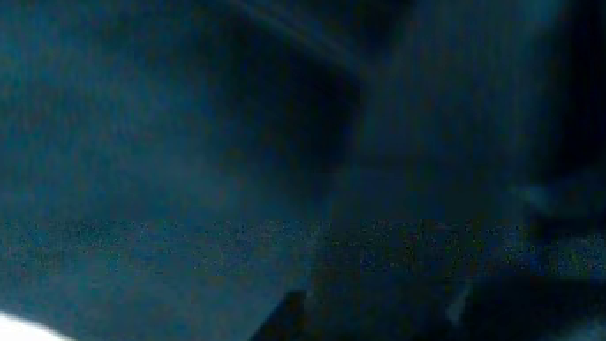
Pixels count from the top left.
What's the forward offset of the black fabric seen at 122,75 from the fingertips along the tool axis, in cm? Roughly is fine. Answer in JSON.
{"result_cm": 8}

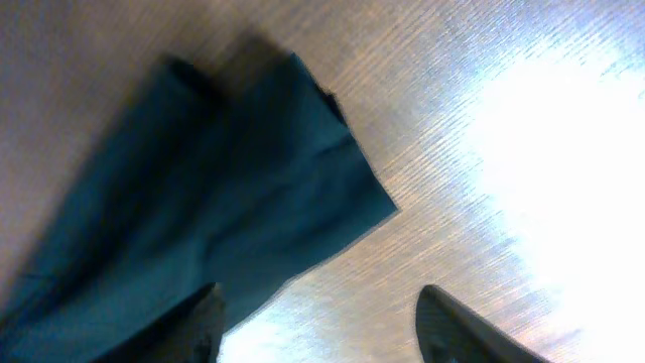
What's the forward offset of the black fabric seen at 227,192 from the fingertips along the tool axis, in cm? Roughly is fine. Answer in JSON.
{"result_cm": 9}

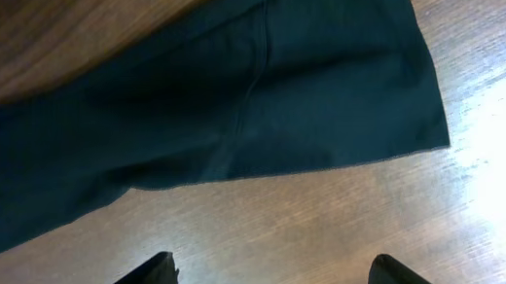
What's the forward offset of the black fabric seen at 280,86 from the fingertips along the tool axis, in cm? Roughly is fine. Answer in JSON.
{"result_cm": 11}

